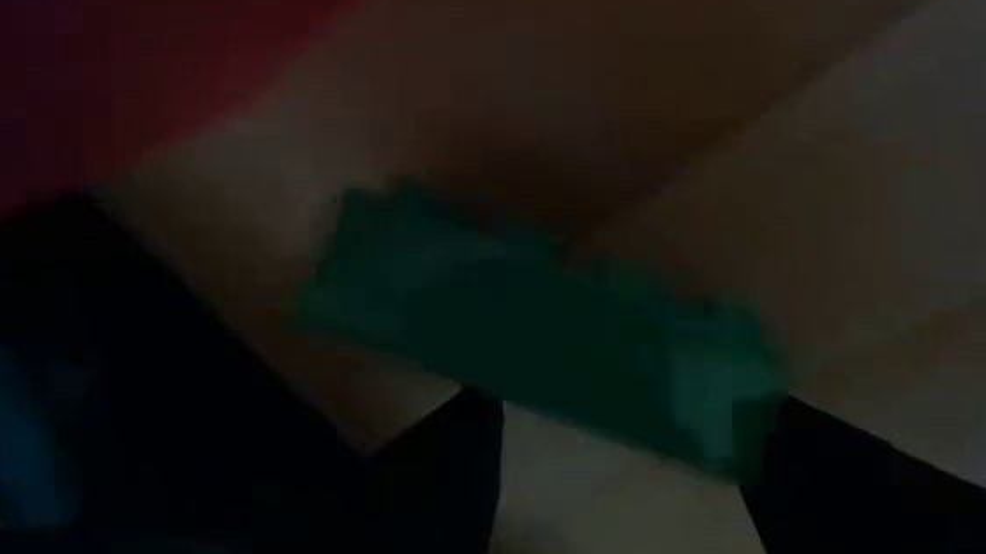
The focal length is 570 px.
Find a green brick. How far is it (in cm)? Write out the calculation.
Position in the image: (547, 337)
Edges: (329, 242), (777, 409)
Span in the image = sqrt((777 - 329)^2 + (409 - 242)^2) = 478 px
Real span: about 7.4 cm
Distance from the camera = focal length * real span / span in the image = 570 * 7.4 / 478 = 8.8 cm
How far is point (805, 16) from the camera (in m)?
0.08
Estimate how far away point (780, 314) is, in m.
0.11
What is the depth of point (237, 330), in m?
0.13
